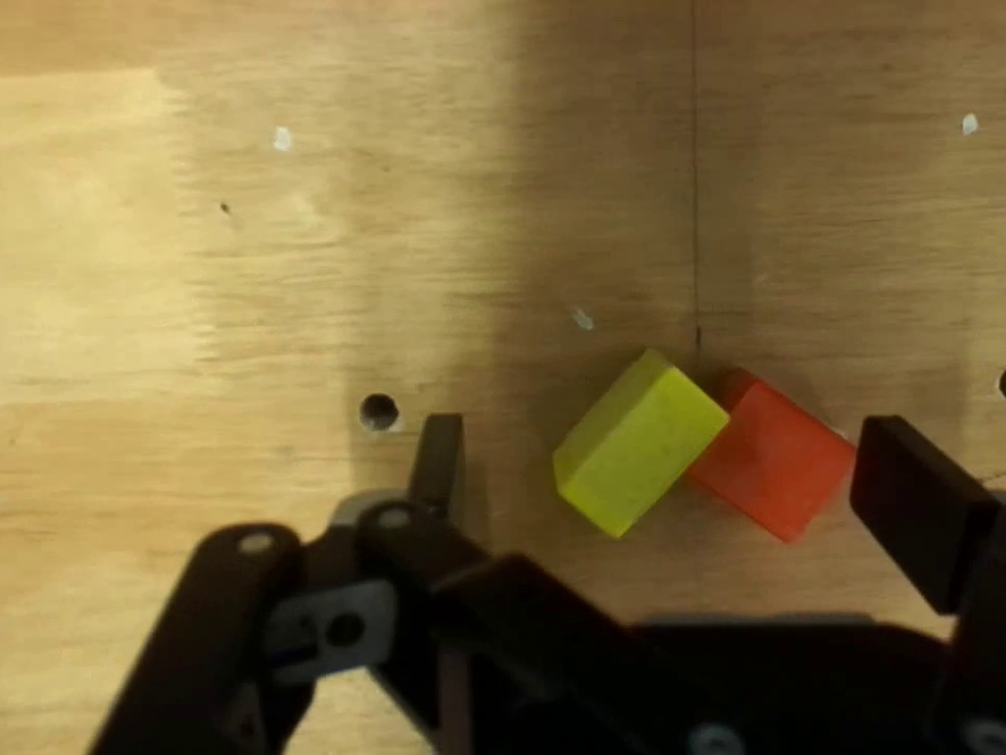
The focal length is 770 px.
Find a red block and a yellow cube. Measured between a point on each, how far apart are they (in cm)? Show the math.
Red block: at (775, 465), depth ≈ 17.6 cm
Yellow cube: at (646, 431), depth ≈ 16.4 cm
Difference across the image ≈ 3.3 cm
Depth difference = 17.6 - 16.4 = 1.2 cm
Straight-line distance = √(difference across the image² + depth difference²) = √(3.3² + 1.2²) = 3.5 cm
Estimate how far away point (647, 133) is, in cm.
18.0
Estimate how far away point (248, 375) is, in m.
0.190
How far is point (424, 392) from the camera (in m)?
0.191
